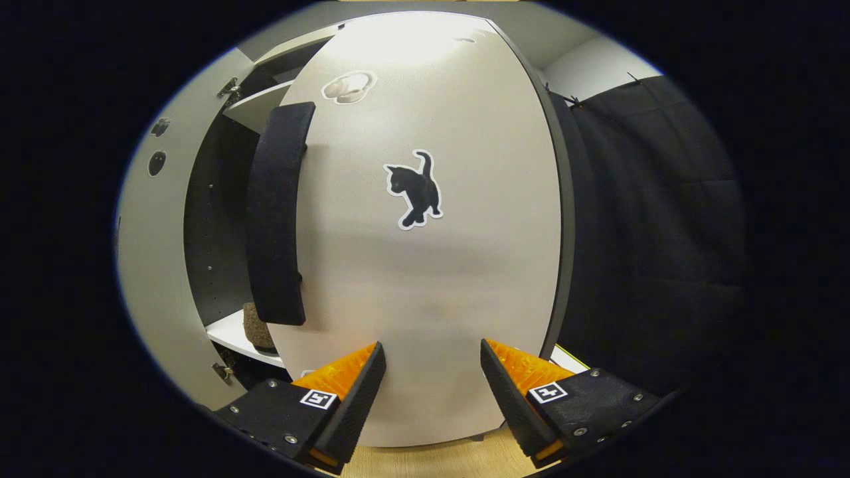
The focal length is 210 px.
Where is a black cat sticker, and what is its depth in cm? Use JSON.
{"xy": [412, 184], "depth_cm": 13.7}
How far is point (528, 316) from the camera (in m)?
0.163
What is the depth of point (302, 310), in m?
0.106
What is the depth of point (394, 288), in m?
0.142
